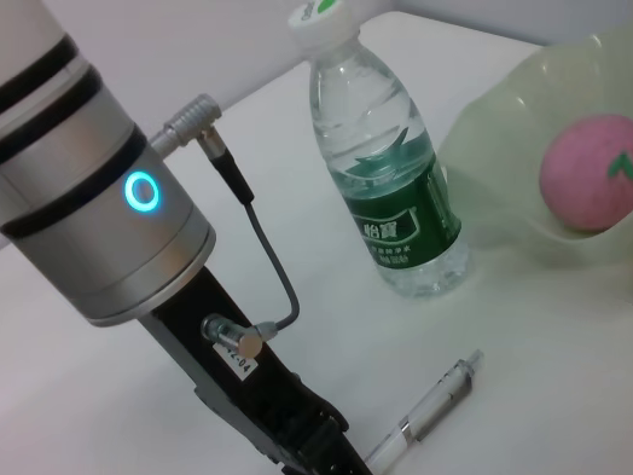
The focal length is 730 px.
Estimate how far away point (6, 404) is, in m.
0.540
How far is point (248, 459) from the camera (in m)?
0.408
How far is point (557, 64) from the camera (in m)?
0.497
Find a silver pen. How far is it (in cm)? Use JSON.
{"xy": [456, 386], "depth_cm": 38.1}
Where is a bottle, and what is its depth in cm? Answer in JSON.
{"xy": [375, 145], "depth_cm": 38.4}
